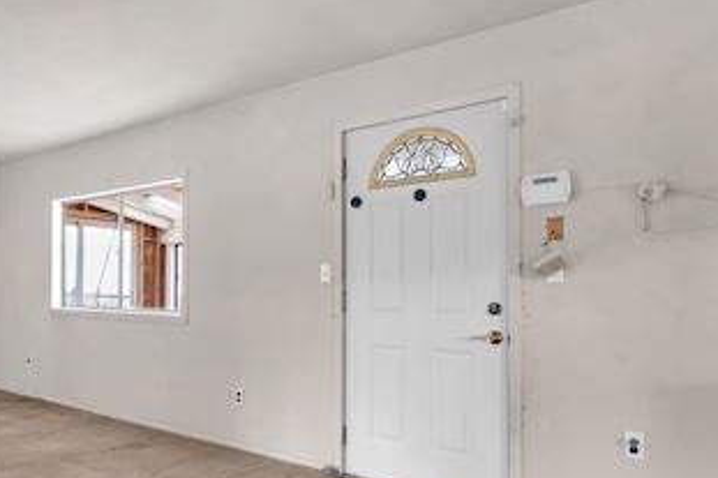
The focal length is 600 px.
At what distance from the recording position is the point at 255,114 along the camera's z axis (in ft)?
14.2

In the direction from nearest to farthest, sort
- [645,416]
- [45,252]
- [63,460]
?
[645,416] → [63,460] → [45,252]

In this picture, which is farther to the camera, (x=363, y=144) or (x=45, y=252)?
(x=45, y=252)

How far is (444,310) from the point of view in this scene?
11.7 feet

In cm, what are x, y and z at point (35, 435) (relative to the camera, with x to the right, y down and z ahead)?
(-251, 153, 415)

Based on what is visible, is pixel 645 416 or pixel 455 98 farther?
pixel 455 98

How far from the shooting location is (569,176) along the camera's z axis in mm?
3271

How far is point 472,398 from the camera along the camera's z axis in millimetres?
3447

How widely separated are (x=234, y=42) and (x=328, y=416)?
2.33 metres

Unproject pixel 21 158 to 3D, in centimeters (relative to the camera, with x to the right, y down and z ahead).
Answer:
(-354, -87, 580)

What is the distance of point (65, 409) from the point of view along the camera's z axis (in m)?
5.07

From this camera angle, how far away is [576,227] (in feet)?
10.7

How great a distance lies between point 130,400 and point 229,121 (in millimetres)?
2484

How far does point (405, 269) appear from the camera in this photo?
3706 millimetres

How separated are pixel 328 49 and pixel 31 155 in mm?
3807

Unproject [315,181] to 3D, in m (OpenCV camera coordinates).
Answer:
(-0.32, -0.36, 4.03)

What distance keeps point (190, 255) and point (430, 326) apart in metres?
1.96

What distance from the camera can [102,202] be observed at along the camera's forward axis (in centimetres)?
547

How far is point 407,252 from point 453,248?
27cm

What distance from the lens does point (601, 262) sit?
10.5ft

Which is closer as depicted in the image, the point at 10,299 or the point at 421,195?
the point at 421,195

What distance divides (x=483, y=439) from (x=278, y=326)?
1476 mm

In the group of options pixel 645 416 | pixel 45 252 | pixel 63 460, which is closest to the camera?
pixel 645 416
